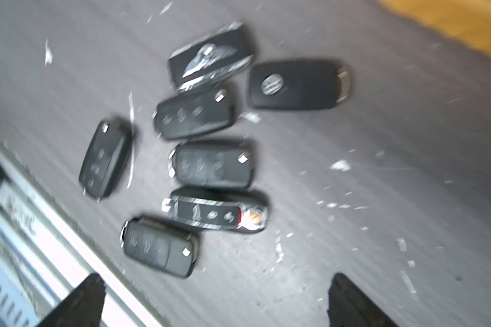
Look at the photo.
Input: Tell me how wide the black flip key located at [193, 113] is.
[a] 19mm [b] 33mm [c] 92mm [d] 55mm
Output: [b] 33mm
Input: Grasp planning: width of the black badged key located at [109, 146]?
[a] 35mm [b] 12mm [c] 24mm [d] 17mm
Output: [a] 35mm
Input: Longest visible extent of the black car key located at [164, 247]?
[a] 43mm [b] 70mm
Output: [b] 70mm
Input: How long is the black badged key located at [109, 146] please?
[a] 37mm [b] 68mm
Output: [b] 68mm
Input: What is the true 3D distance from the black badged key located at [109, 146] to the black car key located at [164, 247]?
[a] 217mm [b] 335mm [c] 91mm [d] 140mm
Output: [c] 91mm
